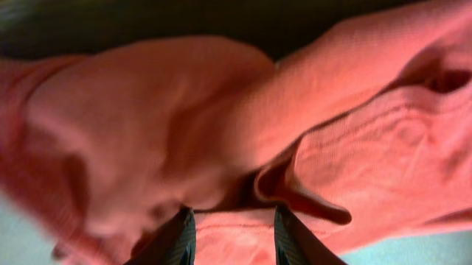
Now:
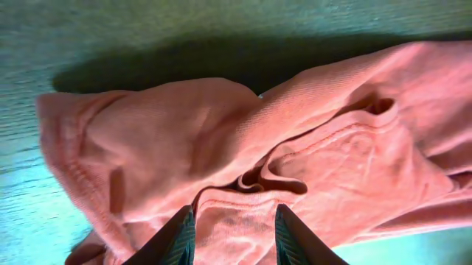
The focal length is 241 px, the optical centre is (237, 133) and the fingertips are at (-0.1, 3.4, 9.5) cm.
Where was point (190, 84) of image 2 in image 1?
[171, 44]
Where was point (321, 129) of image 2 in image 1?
[358, 113]
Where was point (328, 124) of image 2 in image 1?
[369, 105]
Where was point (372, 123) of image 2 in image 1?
[430, 105]
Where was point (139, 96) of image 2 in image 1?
[95, 62]
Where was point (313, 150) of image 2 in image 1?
[345, 141]
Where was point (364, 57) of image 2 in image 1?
[435, 0]
